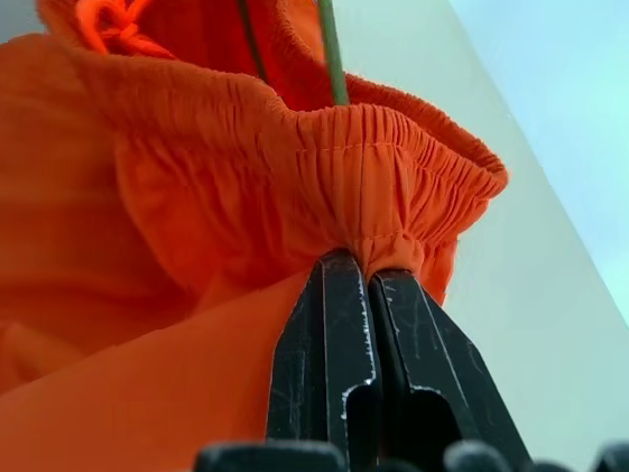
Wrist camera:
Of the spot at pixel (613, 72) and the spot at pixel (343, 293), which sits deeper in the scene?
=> spot at pixel (613, 72)
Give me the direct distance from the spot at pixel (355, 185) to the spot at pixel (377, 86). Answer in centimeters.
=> 5.9
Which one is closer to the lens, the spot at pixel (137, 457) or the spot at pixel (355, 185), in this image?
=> spot at pixel (355, 185)
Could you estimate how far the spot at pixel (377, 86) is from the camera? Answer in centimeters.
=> 13.4
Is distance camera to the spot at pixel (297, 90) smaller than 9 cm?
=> No
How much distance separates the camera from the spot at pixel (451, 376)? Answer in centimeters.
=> 6.1
